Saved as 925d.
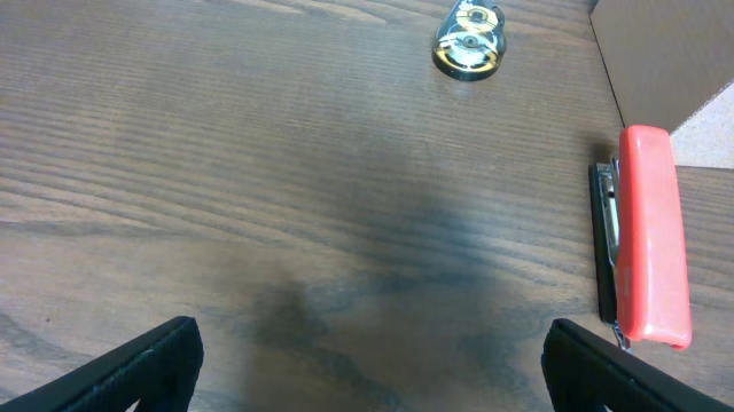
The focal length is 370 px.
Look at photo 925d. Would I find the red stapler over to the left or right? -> right
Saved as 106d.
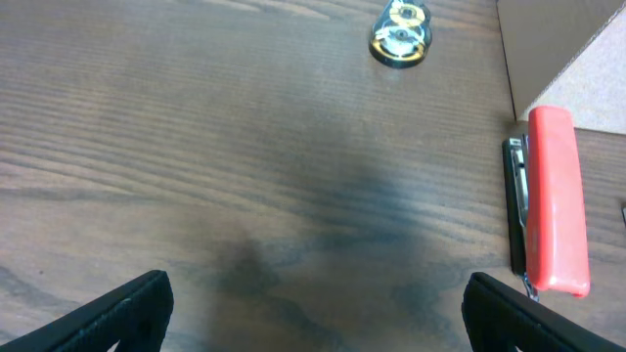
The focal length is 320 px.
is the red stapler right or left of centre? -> right
